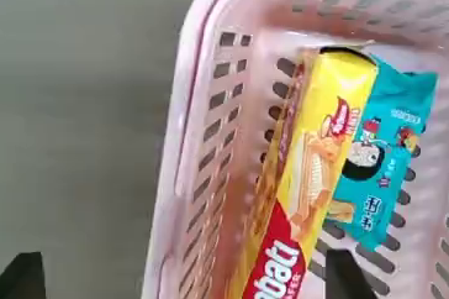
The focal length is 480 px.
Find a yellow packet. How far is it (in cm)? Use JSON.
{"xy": [332, 80], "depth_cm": 26.0}
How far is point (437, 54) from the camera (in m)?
0.339
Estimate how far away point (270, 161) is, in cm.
33.4
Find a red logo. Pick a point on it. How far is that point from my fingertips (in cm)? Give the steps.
Where the fingertips would meet: at (188, 253), depth ≈ 15.6 cm
Red logo: at (269, 297), depth ≈ 27.6 cm
Forward = object depth - fingertip depth = 27.6 - 15.6 = 12.0 cm
Right of the fingertips ≈ 4.0 cm
Down from the fingertips ≈ 6.8 cm
Total distance = √(forward² + right² + down²) = √(12.0² + 4.0² + 6.8²) = 14.4 cm
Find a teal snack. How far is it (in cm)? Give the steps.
Pixel: (390, 130)
Opposite edges: (355, 238), (406, 73)
Apparent size = √((406 - 355)² + (238 - 73)²) = 173 px
True size ≈ 11.8 cm
Distance = focal length × true size / apparent size = 480 × 11.8 / 173 = 32.7 cm
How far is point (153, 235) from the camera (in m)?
0.225
